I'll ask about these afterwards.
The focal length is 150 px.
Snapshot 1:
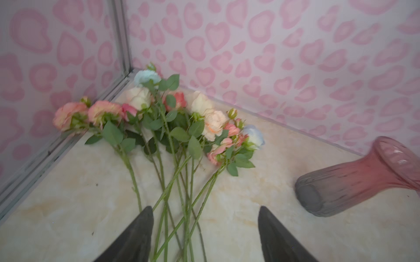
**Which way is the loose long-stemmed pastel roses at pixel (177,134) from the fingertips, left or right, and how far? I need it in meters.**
Left: 0.056 meters.

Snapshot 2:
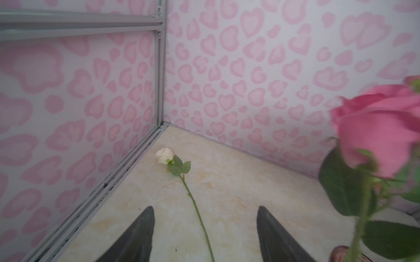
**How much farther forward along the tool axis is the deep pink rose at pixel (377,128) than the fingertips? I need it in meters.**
0.023 meters.

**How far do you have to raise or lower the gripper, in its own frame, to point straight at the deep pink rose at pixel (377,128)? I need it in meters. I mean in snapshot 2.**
Up: 0.046 meters.

